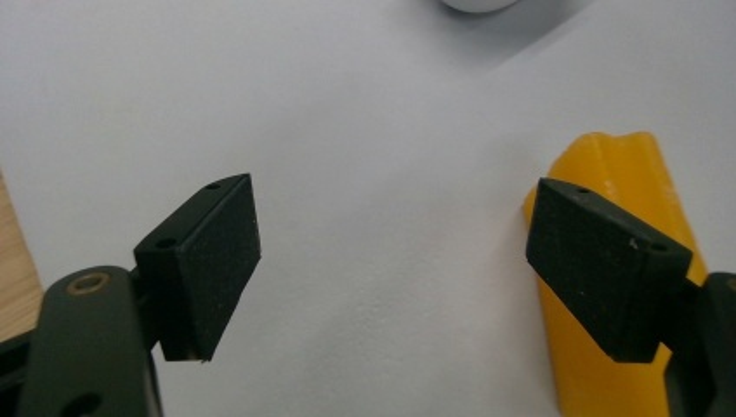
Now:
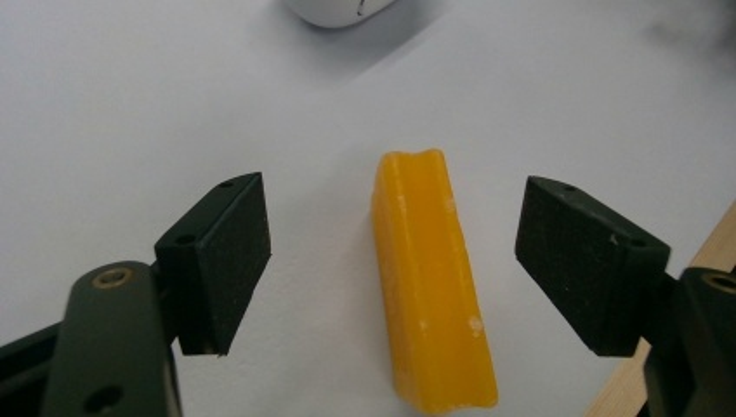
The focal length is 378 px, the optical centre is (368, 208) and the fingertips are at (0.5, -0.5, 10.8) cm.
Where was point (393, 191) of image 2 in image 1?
[596, 176]
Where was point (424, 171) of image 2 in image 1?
[632, 156]
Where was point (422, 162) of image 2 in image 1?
[629, 146]
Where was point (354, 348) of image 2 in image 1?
[509, 356]
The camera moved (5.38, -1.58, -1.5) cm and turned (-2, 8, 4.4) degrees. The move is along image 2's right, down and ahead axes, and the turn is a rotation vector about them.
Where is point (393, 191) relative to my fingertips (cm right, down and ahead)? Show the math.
Match in image 1: (596, 176)
Lens distortion: small
With the camera's turn undone = (596, 176) rotated by (2, -8, -4.4) degrees = (527, 151)
Parallax in x = 527 − 393 = 134 px
Pixels from centre = 527 − 368 = 159 px
Depth = (focal length × move right − pixels from centre × move ahead) / parallax = (378 × 5.38 − 159 × (-1.5)) / 134 = (2033.64 − (-238.5)) / 134 = 2272.14 / 134 = 17.0 cm
Right of the camera = (x − centre x) × depth / focal length = (393 − 368) × 17.0 / 378 = 1.1 cm
Down from the camera = (y − centre y) × depth / focal length = (191 − 208) × 17.0 / 378 = -0.8 cm
From the fingertips = (right, down, depth) − fingertips = (1.1, -0.8, 17.0) − (0.5, -0.5, 10.8) = (0.6, -0.3, 6.2) cm
Between the fingers? no
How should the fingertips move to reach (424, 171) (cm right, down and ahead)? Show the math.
Match in image 1: (632, 156)
Lens distortion: small
With the camera's turn undone = (632, 156) rotated by (2, -8, -4.4) degrees = (557, 130)
Parallax in x = 557 − 424 = 133 px
Pixels from centre = 557 − 368 = 189 px
Depth = (focal length × move right − pixels from centre × move ahead) / parallax = (378 × 5.38 − 189 × (-1.5)) / 133 = (2033.64 − (-283.5)) / 133 = 2317.14 / 133 = 17.4 cm
Right of the camera = (x − centre x) × depth / focal length = (424 − 368) × 17.4 / 378 = 2.6 cm
Down from the camera = (y − centre y) × depth / focal length = (171 − 208) × 17.4 / 378 = -1.7 cm
From the fingertips = (right, down, depth) − fingertips = (2.6, -1.7, 17.4) − (0.5, -0.5, 10.8) = (2.1, -1.2, 6.6) cm
Between the fingers? no
